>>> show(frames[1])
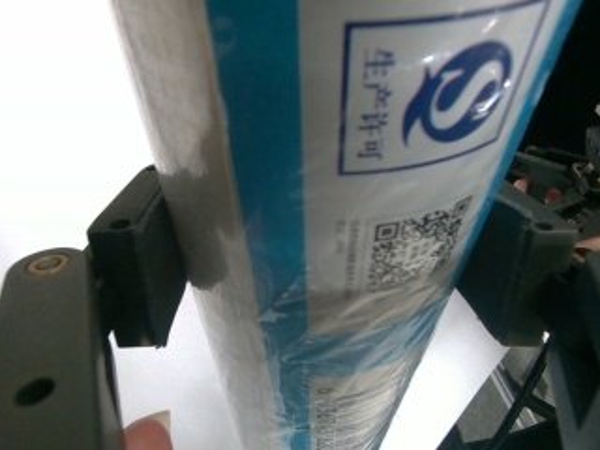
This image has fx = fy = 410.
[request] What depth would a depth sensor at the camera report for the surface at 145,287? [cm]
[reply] ~7.8cm
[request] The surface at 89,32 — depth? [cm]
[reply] ~31.6cm
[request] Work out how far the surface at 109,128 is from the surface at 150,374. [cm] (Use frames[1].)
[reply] ~17.5cm
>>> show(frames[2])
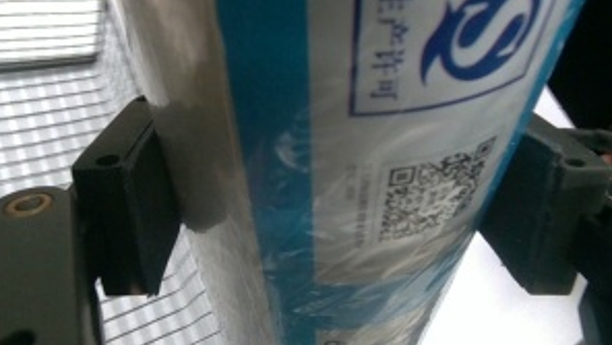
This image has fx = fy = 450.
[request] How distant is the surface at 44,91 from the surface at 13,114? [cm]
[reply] ~3.1cm
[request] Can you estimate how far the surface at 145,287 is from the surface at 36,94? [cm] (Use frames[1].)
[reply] ~26.5cm
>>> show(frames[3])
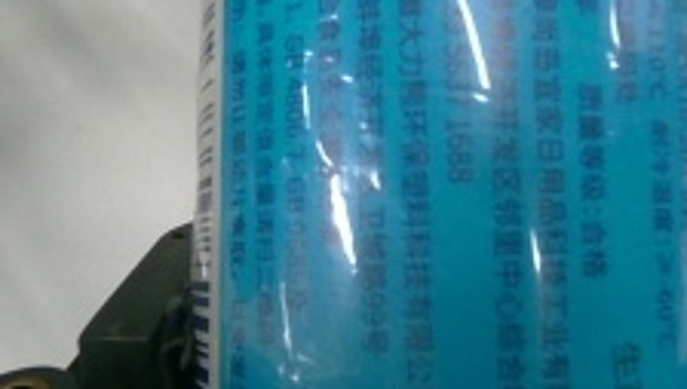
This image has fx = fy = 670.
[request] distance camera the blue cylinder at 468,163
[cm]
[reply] ~5.6cm
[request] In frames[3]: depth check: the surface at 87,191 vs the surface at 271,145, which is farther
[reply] The surface at 87,191
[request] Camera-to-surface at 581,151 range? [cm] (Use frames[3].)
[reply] ~5.6cm
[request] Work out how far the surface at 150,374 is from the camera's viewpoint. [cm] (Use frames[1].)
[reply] ~24.6cm
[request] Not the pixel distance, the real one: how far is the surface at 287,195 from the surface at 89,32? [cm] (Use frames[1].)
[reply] ~34.0cm
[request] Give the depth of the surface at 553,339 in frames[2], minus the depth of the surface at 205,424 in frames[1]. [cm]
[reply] 22.8cm
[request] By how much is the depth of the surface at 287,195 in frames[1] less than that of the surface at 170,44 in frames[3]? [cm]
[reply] 18.7cm
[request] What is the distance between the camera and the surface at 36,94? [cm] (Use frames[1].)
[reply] ~27.3cm
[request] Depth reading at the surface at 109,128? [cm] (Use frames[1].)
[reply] ~29.3cm
